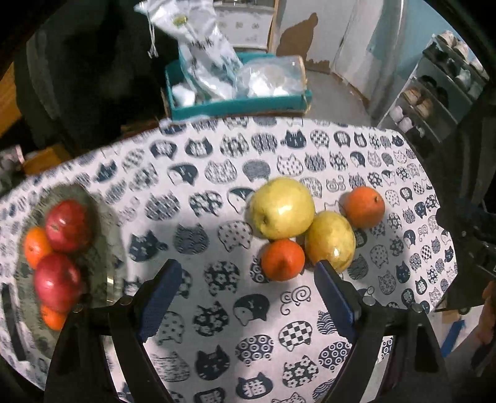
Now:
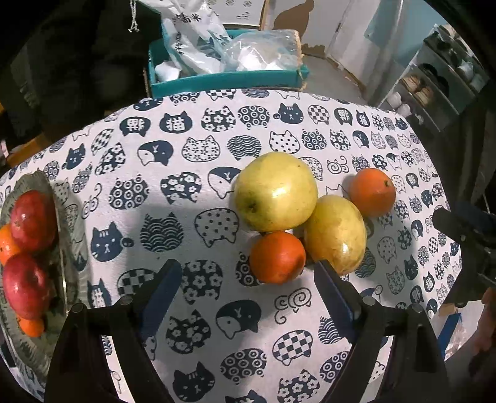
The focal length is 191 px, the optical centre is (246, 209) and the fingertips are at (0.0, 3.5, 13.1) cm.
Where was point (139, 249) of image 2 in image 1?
[173, 252]
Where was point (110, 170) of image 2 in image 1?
[145, 187]
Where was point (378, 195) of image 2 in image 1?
[368, 210]
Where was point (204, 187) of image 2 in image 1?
[225, 204]
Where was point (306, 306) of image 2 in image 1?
[306, 301]
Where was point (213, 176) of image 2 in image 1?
[231, 195]
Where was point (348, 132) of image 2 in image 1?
[346, 153]
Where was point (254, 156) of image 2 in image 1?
[265, 177]
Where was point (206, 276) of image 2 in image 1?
[226, 274]
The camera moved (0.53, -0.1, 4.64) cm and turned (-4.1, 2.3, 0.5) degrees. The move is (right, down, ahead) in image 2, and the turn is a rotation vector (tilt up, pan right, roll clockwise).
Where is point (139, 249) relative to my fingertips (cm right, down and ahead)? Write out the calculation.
Match in image 1: (173, 252)
Lens distortion: too large to triangulate
Depth ≈ 14.0 cm
Right of the camera ≈ -9.0 cm
Down from the camera ≈ 3.3 cm
From the fingertips = (right, down, depth) - fingertips = (-9.0, 3.3, 14.0) - (0.0, 3.5, 13.1) = (-9.0, -0.2, 0.9) cm
If I closed now, would that point be between the fingertips? no
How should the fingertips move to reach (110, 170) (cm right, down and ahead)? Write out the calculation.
Match in image 1: (145, 187)
Lens distortion: too large to triangulate
Depth ≈ 15.3 cm
Right of the camera ≈ -13.7 cm
Down from the camera ≈ -3.9 cm
From the fingertips = (right, down, depth) - fingertips = (-13.7, -3.9, 15.3) - (0.0, 3.5, 13.1) = (-13.7, -7.4, 2.2) cm
If I closed now, would that point be between the fingertips? no
